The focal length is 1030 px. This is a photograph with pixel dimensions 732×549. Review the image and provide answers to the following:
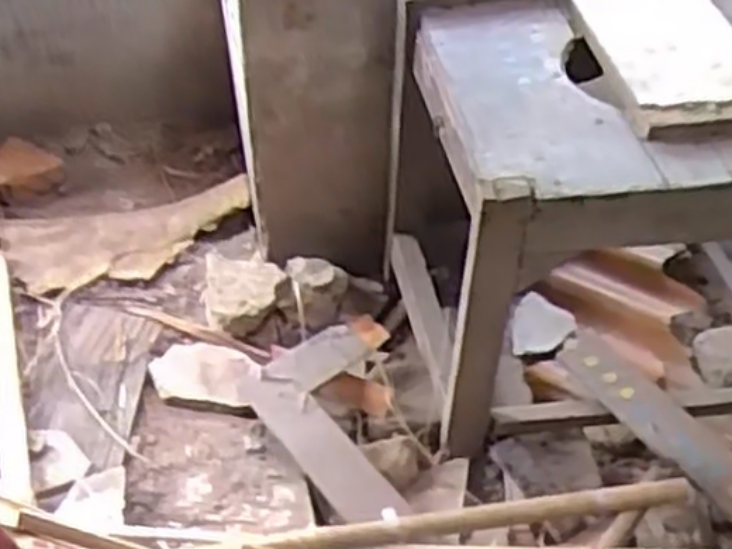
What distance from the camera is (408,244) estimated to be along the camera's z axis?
55.78 inches

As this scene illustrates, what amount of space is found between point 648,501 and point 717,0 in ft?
1.92

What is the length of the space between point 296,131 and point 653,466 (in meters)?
0.59

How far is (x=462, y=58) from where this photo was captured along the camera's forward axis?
1.11 metres

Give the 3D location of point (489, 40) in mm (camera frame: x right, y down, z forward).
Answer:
(137, -260, 1140)

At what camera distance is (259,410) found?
1.24m

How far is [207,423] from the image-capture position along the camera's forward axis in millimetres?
1259

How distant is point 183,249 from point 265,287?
192mm

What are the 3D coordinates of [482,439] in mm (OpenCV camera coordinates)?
(136, 194, 1205)

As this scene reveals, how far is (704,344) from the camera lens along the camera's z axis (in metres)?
1.37

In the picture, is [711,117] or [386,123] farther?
[386,123]

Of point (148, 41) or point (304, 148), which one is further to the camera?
point (148, 41)

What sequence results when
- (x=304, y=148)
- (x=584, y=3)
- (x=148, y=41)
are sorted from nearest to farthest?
(x=584, y=3) → (x=304, y=148) → (x=148, y=41)

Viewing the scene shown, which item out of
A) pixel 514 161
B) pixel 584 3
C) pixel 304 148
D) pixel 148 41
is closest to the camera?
pixel 514 161

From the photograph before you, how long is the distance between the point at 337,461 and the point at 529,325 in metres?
0.39

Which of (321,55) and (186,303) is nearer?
(321,55)

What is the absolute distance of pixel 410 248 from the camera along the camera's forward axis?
55.90 inches

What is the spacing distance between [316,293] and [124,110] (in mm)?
475

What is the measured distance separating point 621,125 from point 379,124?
34.6 cm

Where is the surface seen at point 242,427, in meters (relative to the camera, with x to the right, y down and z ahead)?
(-0.149, 0.184, 1.242)

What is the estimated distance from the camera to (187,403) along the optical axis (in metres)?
1.28

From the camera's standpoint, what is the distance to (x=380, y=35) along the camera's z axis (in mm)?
1204

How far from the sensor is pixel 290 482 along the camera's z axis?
119.5 centimetres
